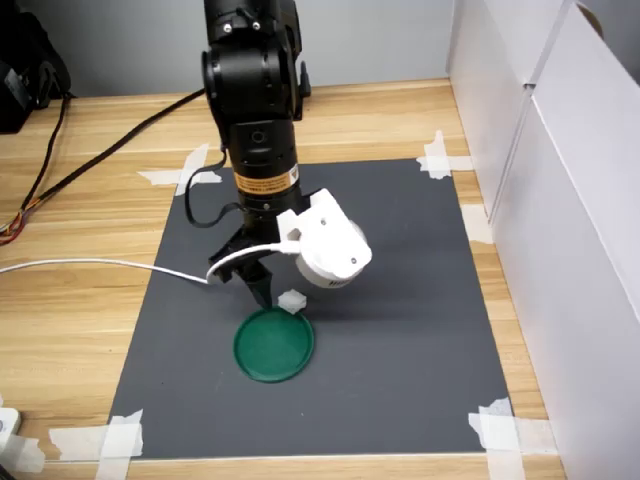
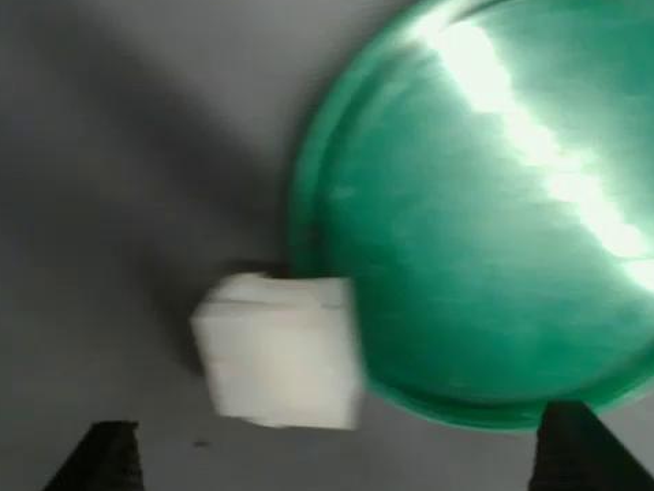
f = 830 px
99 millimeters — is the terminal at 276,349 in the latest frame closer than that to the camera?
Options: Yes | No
No
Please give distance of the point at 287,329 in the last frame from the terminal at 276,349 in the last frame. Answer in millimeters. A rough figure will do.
5 millimeters
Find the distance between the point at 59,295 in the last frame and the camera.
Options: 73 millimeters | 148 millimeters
148 millimeters
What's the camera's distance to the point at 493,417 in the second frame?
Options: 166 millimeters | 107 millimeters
166 millimeters
